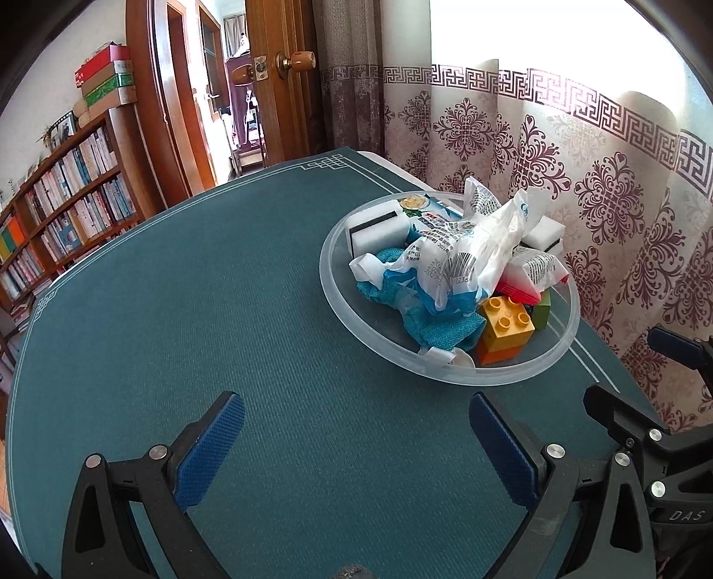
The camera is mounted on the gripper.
The real-world distance between point [497, 211] and point [398, 223] is approximately 0.076 meters.
Point [212, 372] sits 0.190 meters from the camera.
Point [367, 374] sits 0.186 meters from the camera.
Measured from the camera, point [507, 258] is 0.145 meters away.
The distance between the lens and point [239, 236] is 0.304 meters.
Comparing how far point [398, 223] and point [319, 164] are from the camera, the nearer is point [398, 223].
